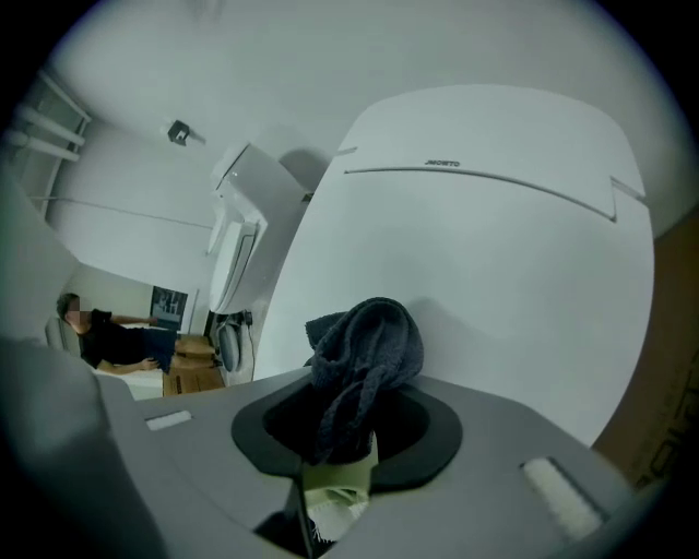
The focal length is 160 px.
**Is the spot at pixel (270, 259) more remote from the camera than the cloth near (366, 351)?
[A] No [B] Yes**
[B] Yes

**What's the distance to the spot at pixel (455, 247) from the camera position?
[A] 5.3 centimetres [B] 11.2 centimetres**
[B] 11.2 centimetres

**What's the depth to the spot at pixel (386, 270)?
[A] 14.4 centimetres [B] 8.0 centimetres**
[A] 14.4 centimetres

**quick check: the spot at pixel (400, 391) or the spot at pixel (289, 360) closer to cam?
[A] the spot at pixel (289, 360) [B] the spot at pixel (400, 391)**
[B] the spot at pixel (400, 391)

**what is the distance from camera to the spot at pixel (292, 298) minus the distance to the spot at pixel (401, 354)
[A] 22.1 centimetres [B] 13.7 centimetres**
[B] 13.7 centimetres

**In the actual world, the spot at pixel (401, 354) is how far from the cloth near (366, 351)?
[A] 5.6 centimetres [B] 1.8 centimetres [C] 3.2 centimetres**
[B] 1.8 centimetres

